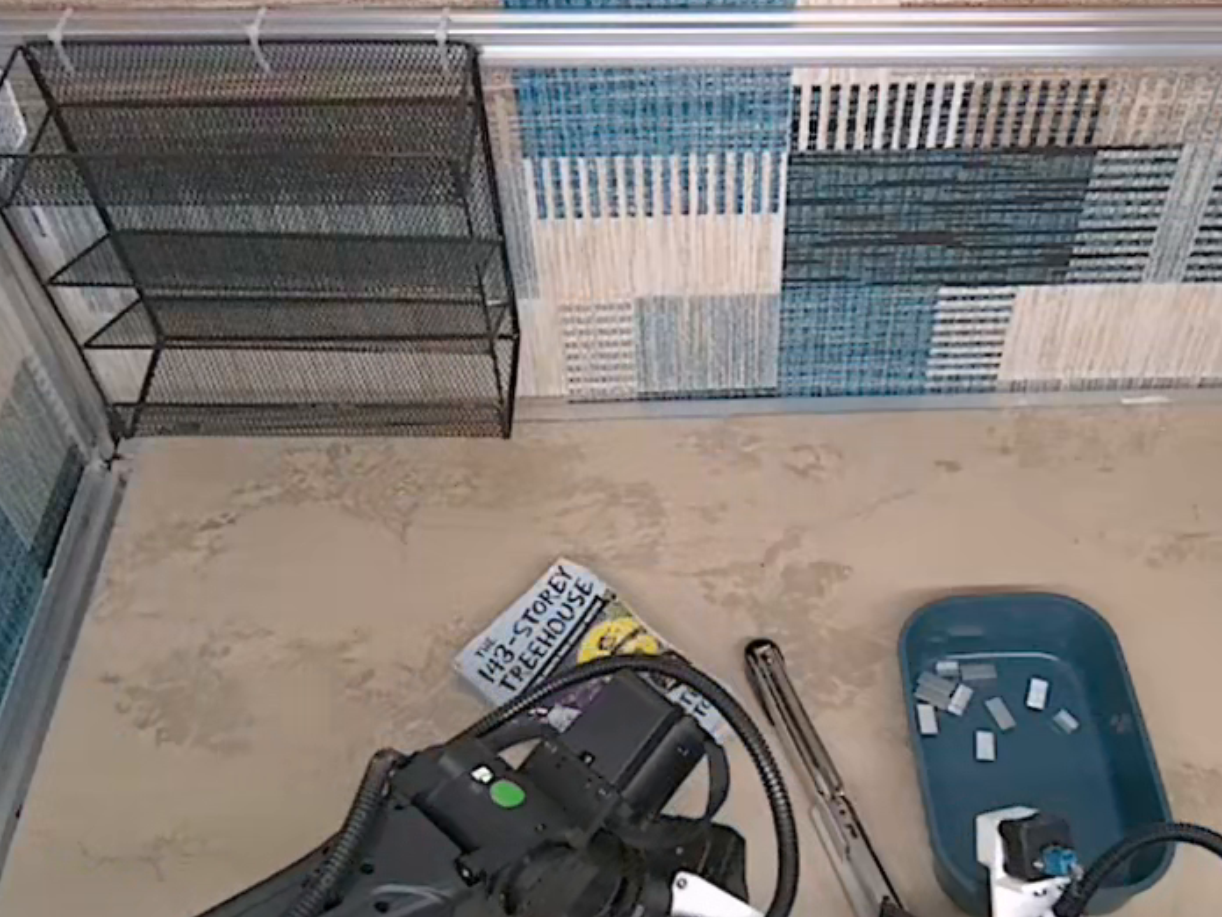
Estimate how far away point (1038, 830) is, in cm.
71.2
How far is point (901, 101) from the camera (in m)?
1.04
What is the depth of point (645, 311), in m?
1.20
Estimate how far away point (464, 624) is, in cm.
107.8
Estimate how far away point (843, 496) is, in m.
1.18
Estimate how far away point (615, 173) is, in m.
1.09
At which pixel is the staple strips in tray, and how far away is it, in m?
(947, 691), 1.027 m
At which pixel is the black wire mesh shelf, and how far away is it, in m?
(241, 227), 1.123 m
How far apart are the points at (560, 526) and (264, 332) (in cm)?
31.8
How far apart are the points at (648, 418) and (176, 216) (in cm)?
44.3
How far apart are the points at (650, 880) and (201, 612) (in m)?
0.57
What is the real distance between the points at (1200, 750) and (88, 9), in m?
0.97
